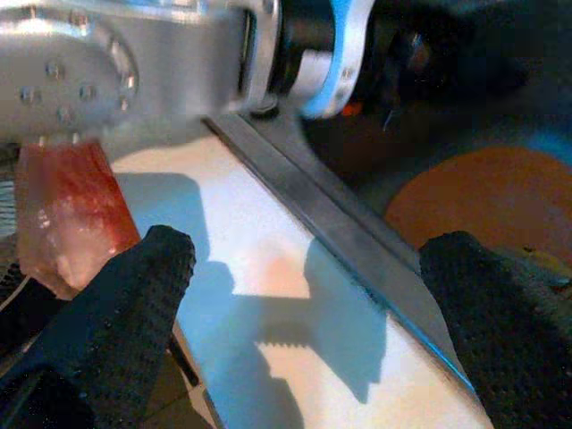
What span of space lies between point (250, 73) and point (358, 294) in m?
0.102

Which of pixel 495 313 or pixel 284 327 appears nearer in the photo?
pixel 495 313

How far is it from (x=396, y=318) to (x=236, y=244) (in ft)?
0.260

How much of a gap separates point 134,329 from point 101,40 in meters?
0.094

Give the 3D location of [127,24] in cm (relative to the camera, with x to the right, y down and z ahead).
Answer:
(-5.1, -6.0, 11.5)

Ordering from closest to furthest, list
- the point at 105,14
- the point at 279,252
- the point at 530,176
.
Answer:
the point at 105,14 → the point at 279,252 → the point at 530,176

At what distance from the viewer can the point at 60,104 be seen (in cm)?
11.9

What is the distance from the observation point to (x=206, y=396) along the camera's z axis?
0.421 feet

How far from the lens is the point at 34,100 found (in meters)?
0.115

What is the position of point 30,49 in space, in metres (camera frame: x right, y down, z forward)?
(-0.075, -0.047, 0.106)

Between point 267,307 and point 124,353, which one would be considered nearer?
point 124,353

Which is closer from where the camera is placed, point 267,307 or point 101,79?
point 101,79

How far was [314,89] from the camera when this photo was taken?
0.164m

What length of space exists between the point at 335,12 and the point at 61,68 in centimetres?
10.2

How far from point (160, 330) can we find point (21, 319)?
63.4cm

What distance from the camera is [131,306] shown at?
6.6 centimetres

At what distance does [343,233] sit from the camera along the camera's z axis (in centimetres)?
16.4

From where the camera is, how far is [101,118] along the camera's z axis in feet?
0.429

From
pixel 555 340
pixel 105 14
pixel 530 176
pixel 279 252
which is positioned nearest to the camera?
pixel 555 340

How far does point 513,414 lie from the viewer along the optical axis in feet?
0.217

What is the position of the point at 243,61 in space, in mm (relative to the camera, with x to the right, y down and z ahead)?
(-17, -62, 148)

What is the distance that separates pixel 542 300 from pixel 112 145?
255 millimetres

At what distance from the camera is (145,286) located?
7.2cm
